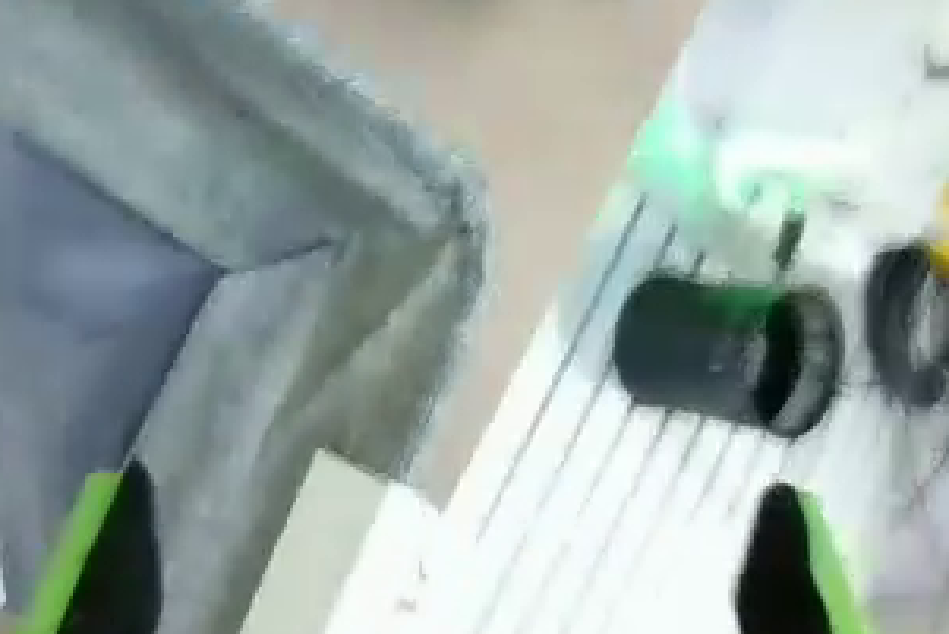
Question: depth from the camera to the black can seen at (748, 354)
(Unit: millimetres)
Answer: Approximately 571 millimetres

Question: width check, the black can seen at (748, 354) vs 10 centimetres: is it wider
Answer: No

